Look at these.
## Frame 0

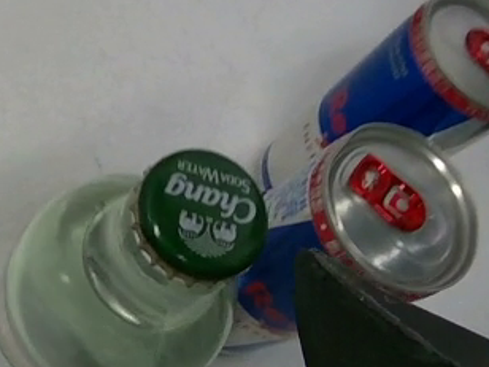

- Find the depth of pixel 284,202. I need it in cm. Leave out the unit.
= 20.2
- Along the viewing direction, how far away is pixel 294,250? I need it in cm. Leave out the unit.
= 19.4
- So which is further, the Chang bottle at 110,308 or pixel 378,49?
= pixel 378,49
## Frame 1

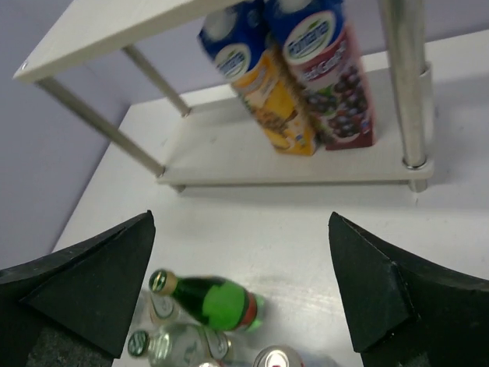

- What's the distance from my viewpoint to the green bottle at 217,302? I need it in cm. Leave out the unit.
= 37.9
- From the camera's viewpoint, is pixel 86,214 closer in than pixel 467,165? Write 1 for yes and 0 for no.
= 0
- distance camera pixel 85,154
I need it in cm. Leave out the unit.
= 89.3
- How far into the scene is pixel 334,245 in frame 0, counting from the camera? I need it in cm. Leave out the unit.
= 17.7
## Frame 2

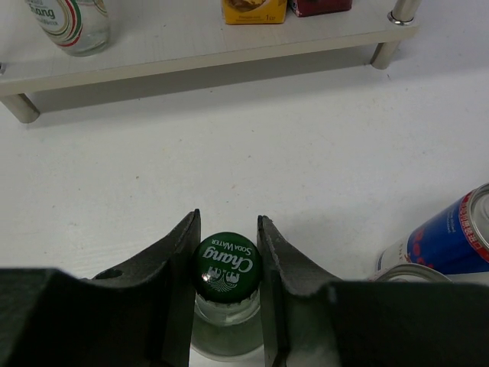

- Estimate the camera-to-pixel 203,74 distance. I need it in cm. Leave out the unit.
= 39.6
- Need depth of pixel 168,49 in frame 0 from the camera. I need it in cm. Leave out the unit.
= 34.2
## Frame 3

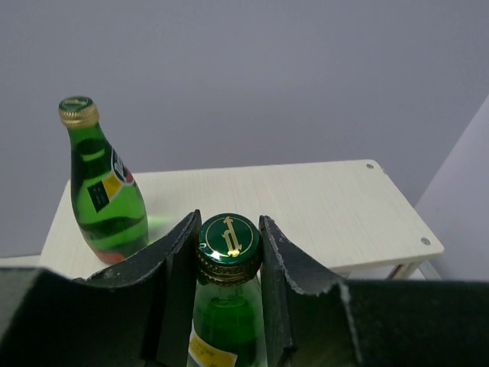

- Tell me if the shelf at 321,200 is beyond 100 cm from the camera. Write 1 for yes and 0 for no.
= 0
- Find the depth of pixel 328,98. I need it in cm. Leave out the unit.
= 57.9
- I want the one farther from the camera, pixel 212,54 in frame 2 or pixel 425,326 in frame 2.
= pixel 212,54 in frame 2
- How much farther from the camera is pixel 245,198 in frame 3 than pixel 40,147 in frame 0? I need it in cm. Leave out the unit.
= 14.9
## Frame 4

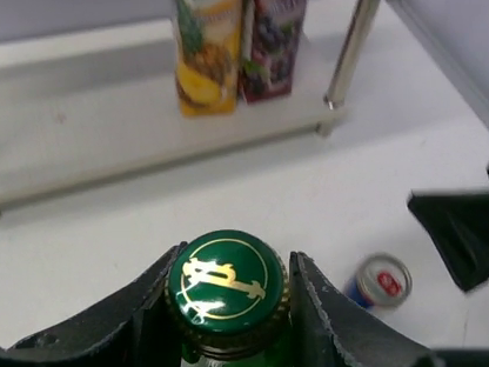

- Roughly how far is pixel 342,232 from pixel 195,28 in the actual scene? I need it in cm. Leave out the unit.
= 30.8
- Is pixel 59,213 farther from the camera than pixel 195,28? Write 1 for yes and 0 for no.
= 1
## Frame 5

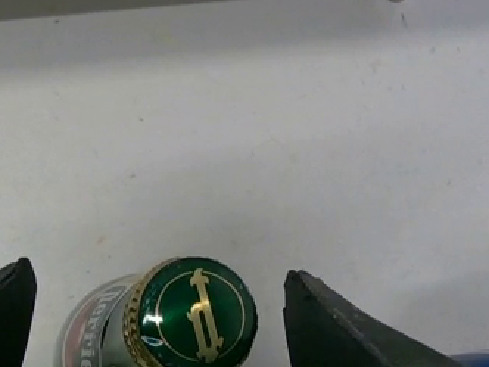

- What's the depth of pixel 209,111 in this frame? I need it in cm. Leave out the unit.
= 35.2
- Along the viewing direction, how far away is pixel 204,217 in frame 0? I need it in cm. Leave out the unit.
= 11.8
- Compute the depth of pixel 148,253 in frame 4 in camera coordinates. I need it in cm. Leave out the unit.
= 55.6
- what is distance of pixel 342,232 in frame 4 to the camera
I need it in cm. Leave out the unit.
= 59.7
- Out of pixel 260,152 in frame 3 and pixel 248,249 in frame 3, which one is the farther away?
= pixel 260,152 in frame 3
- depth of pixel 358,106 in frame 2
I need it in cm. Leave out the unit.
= 37.0
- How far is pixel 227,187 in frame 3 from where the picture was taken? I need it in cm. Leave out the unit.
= 45.2
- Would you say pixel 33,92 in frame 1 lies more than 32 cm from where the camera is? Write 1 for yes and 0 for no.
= 1
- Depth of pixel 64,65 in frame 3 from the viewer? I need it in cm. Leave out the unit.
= 45.3
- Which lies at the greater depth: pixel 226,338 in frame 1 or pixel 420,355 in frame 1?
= pixel 226,338 in frame 1
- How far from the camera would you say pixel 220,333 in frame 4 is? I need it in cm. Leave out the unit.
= 10.8
